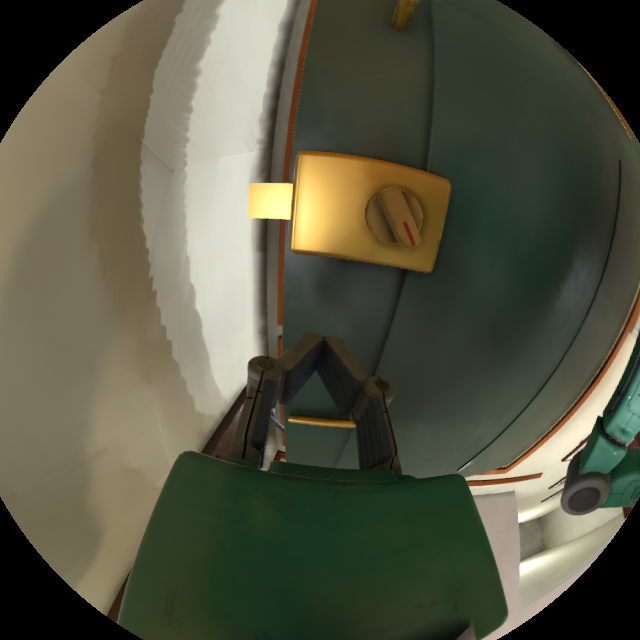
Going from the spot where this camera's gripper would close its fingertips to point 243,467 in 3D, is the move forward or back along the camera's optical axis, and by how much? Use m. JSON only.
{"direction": "back", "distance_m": 0.089}

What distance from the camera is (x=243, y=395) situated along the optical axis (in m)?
0.36

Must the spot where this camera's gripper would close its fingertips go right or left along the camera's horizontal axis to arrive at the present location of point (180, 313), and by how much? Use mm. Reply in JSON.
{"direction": "left", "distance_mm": 144}

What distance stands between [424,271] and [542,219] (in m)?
0.16

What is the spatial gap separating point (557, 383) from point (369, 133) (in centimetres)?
53.1

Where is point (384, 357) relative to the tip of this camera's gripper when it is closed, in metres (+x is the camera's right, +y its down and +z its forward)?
(0.064, 0.015, 0.085)

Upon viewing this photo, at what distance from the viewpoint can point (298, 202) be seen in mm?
119

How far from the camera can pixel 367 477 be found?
4.3 centimetres

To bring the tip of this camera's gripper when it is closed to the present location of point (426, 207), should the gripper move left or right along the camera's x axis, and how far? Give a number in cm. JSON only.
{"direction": "right", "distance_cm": 6.7}

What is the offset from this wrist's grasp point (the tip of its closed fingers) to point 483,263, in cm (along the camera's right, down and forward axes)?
(14.4, -7.2, 2.7)

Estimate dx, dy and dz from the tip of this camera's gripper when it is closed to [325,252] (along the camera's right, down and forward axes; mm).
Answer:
(4, -65, 11)

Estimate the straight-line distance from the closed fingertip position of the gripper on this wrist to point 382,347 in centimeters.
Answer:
10.2

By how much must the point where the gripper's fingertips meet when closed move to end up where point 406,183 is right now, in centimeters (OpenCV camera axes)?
(5.3, -10.5, -1.7)

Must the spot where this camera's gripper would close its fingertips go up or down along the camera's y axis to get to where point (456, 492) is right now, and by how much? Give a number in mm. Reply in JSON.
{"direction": "down", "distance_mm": 20}

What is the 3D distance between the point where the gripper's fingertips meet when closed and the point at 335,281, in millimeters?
76

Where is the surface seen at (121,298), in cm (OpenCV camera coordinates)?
(-15.4, -1.7, 12.2)

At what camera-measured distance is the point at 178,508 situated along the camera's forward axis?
0.073ft

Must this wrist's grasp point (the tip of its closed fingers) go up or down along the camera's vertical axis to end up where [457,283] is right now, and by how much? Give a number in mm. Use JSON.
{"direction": "up", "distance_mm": 54}

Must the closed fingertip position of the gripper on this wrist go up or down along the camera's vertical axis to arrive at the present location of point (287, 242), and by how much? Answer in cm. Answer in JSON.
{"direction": "up", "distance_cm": 8.2}

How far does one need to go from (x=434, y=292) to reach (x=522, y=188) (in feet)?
0.45
